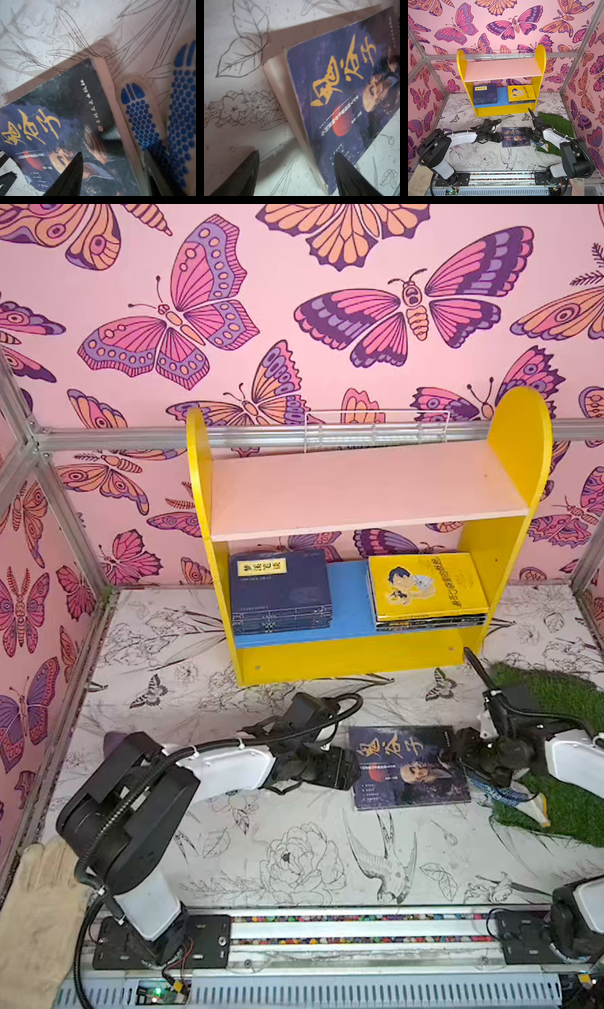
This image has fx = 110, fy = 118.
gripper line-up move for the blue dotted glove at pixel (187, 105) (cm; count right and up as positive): (4.1, 5.6)
